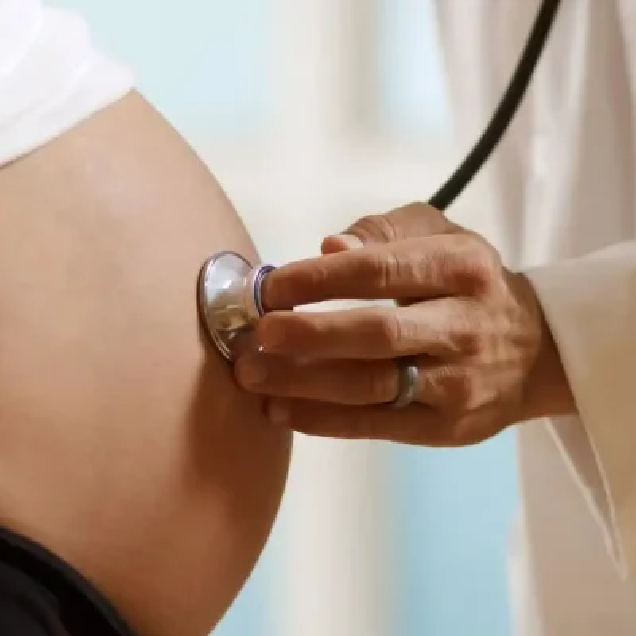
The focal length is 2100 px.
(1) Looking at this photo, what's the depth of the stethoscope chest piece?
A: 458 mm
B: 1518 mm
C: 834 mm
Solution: C
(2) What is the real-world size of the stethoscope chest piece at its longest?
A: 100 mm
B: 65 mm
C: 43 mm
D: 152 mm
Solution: C
